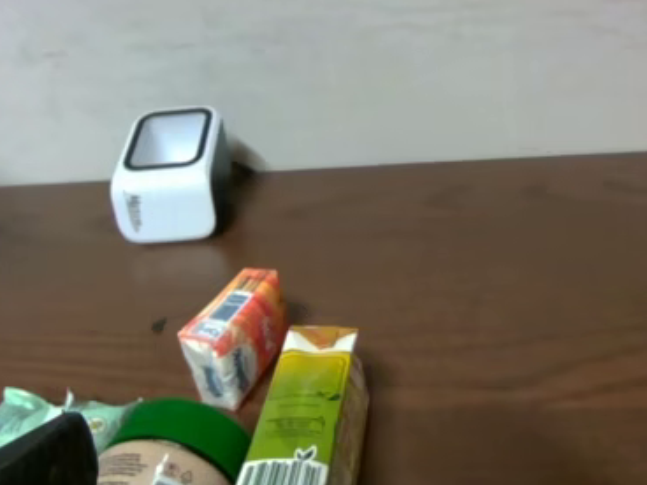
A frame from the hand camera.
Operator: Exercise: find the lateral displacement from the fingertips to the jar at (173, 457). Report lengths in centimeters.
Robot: Left: 7.9 cm.
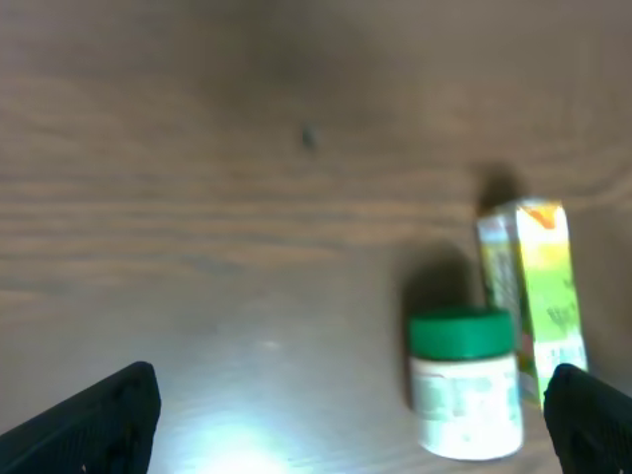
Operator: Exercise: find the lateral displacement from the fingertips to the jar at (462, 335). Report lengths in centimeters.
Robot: Right: 6.9 cm.
